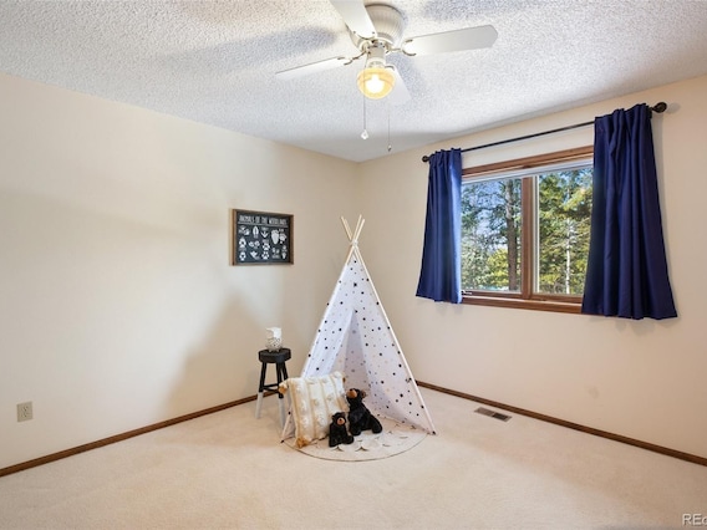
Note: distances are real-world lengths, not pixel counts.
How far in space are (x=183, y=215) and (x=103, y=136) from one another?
2.46ft

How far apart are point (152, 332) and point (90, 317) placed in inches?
16.9

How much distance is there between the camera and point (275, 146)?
3764 mm

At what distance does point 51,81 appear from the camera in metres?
2.49

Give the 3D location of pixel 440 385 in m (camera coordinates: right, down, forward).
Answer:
(0.85, 1.17, 3.76)

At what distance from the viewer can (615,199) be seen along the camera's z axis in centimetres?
258

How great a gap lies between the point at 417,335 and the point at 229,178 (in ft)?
7.69

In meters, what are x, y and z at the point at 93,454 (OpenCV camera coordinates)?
(-1.70, 1.25, 2.60)

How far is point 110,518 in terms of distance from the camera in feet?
6.46

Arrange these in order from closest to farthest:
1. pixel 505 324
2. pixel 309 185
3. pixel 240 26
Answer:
pixel 240 26 → pixel 505 324 → pixel 309 185

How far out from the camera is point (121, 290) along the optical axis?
2844mm

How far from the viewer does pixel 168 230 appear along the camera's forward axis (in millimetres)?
3088

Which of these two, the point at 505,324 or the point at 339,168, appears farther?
the point at 339,168

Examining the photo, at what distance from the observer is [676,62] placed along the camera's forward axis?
217 centimetres

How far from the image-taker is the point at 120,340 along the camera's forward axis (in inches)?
112

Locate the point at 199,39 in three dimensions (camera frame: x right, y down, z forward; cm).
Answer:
(-78, -115, 200)

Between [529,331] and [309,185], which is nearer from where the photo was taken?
[529,331]

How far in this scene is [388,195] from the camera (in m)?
4.21

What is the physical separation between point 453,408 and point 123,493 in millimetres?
2397

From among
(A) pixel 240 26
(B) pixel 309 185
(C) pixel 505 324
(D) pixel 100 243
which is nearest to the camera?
(A) pixel 240 26

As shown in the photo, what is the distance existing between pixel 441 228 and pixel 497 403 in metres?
1.61

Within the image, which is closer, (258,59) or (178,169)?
(258,59)

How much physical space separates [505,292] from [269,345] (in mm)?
2070
